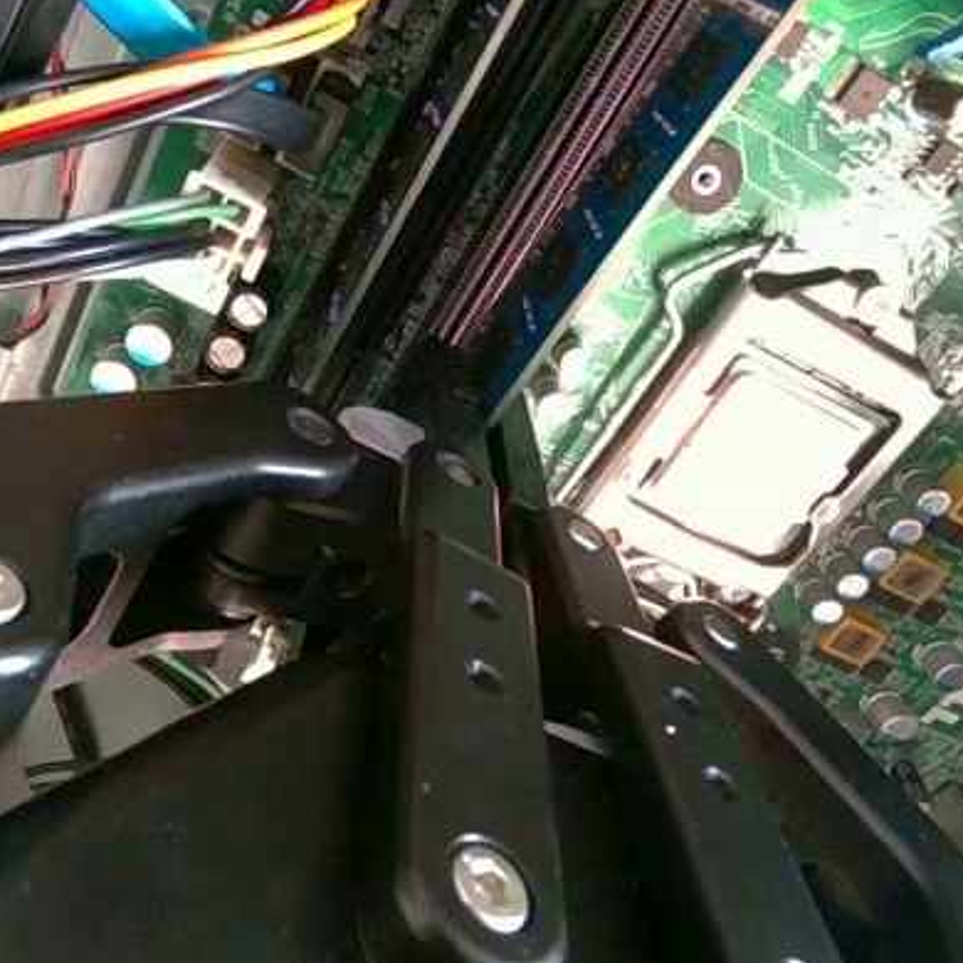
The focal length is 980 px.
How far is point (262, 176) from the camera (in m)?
0.147
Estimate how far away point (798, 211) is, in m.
0.160
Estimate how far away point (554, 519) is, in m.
0.130
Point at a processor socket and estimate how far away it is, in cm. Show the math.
Position in the image: (788, 411)
Opposite edges: (662, 559), (859, 328)
Size in pixels = √((859 − 662)² + (559 − 328)²) = 304 px
Actual size ≈ 5.5 cm
Depth = focal length × actual size ÷ size in pixels = 980 × 5.5 ÷ 304 = 17.7 cm
